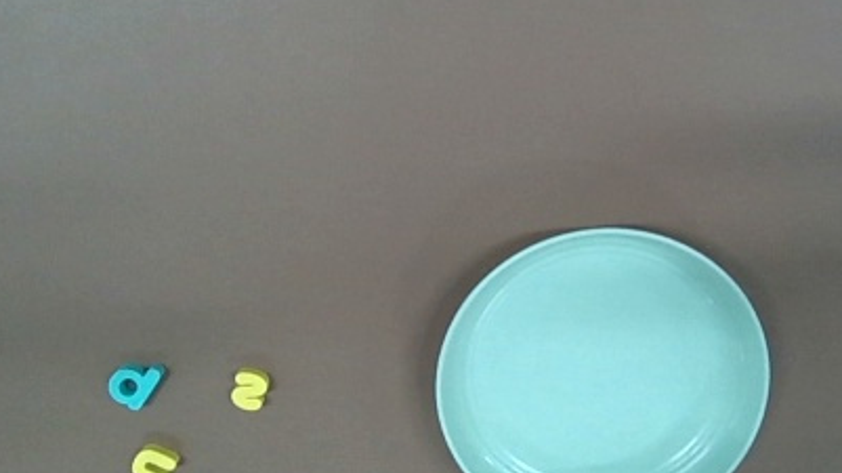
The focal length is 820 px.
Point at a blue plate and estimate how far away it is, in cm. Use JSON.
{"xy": [603, 366], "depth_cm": 49.9}
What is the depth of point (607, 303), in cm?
48.8
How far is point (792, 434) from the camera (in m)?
0.52
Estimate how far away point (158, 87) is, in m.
0.45
